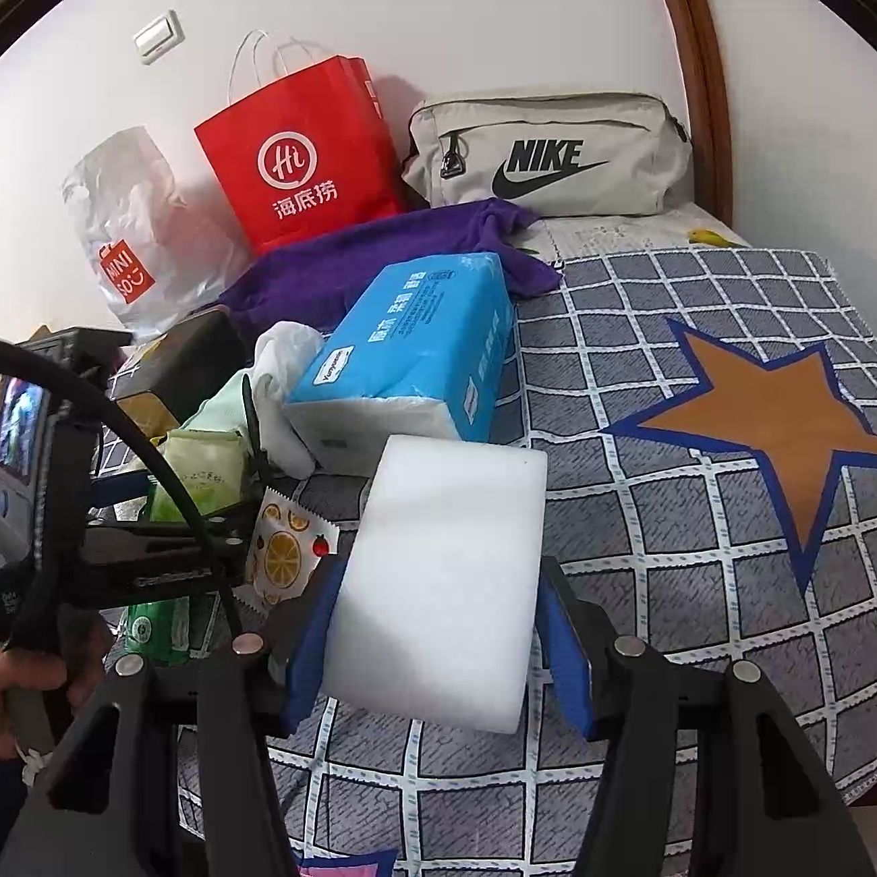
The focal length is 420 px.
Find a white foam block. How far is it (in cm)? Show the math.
Pixel: (436, 601)
Endpoints: (347, 567), (535, 594)
Apparent size = sqrt((535 - 347)^2 + (594 - 567)^2) = 190 px
Physical size ≈ 4.9 cm
Depth = focal length * physical size / apparent size = 420 * 4.9 / 190 = 10.8 cm
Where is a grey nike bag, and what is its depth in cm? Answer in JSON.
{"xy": [578, 153], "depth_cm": 35.9}
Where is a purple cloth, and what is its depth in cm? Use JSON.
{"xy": [312, 281], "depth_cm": 44.5}
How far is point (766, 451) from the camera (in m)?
0.154
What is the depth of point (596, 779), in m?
0.103
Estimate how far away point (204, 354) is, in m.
0.305
